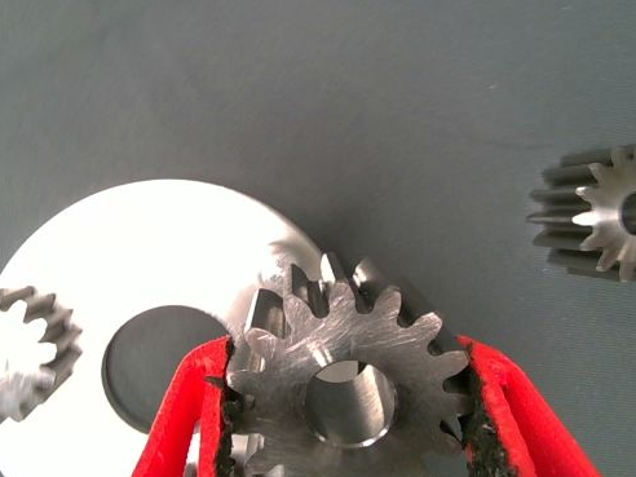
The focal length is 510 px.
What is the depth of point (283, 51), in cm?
19.4
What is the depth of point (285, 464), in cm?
8.5
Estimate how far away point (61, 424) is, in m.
0.181
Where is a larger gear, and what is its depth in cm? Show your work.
Pixel: (347, 380)
Edge pixels: (251, 313), (423, 460)
Span in the image = √((423 − 251)² + (460 − 313)²) = 226 px
Actual span ≈ 3.8 cm
Distance = focal length × actual span / span in the image = 510 × 3.8 / 226 = 8.6 cm
